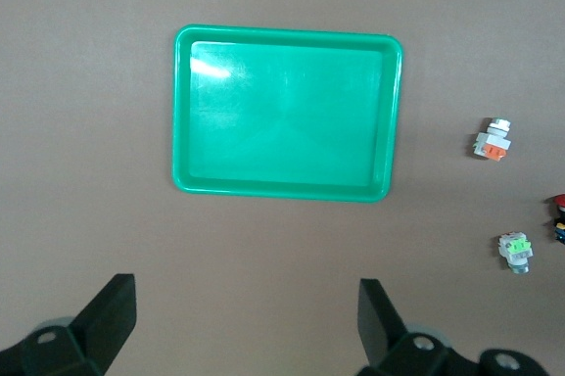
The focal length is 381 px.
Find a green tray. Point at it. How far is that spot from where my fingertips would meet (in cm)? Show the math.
Where the fingertips would meet: at (247, 300), depth: about 16.4 cm
Green tray: at (287, 112), depth: about 59.4 cm
Ahead = object depth - fingertip depth = 59.4 - 16.4 = 43.0 cm
Right of the fingertips: about 3.5 cm
Down from the fingertips: about -13.2 cm
Distance = sqrt(ahead^2 + right^2 + down^2) = sqrt(43.0^2 + 3.5^2 + (-13.2)^2) = 45.1 cm
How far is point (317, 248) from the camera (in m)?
0.631
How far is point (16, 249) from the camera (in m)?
0.630
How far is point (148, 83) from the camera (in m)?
0.586
